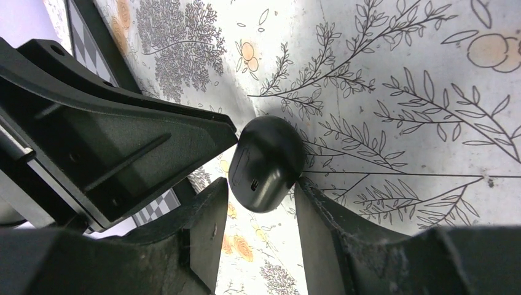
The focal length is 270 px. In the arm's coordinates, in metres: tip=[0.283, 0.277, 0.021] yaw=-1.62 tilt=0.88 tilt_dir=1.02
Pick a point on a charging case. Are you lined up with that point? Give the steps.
Charging case: at (267, 162)
Spot straight below the gripper: (261, 183)
Gap right in the image ≈ 0.011 m
Gap up in the image ≈ 0.022 m
Image right, in the arm's axes = (cos(yaw), sin(yaw)) = (cos(-1.62), sin(-1.62)) = (-0.049, -0.999)
Image up, in the arm's axes = (-sin(yaw), cos(yaw)) = (0.999, -0.049)
Move = gap right × image right + gap up × image up = 0.011 × (-0.049, -0.999) + 0.022 × (0.999, -0.049) = (0.021, -0.012) m
Target = tip + move = (0.283, 0.277) + (0.021, -0.012) = (0.304, 0.265) m
Length of the move = √(0.021² + (-0.012)²) = 0.024 m
Lined up (within 0.02 m)? 0.024 ≥ 0.02, so no
